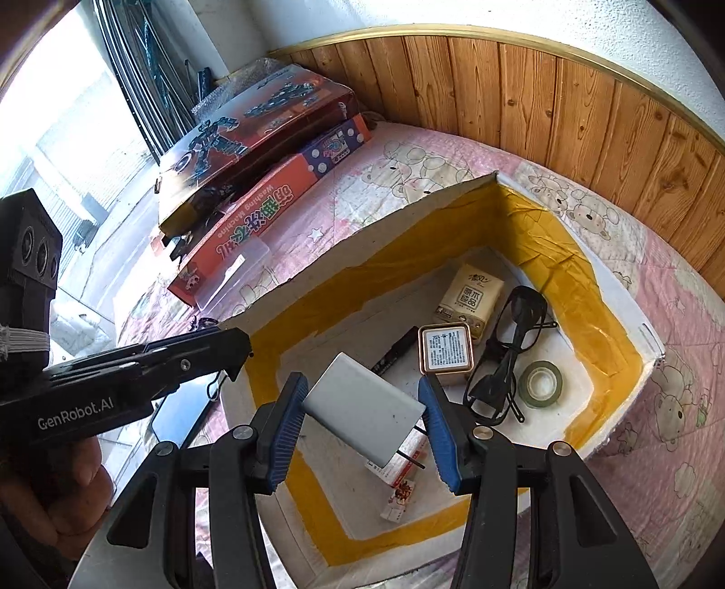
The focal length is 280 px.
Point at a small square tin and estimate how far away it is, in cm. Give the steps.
Pixel: (446, 351)
Opposite edges: (418, 351), (472, 347)
Apparent size = sqrt((472 - 418)^2 + (351 - 347)^2) = 54 px
Physical size ≈ 4.7 cm
Depth = focal length * physical size / apparent size = 280 * 4.7 / 54 = 24.4 cm
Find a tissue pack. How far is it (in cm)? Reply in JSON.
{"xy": [471, 295], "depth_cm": 27.0}
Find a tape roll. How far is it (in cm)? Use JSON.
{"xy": [541, 383], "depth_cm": 22.8}
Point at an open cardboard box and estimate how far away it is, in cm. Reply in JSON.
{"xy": [534, 218], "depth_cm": 20.7}
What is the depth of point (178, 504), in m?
0.048
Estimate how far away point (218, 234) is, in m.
0.388
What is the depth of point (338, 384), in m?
0.106
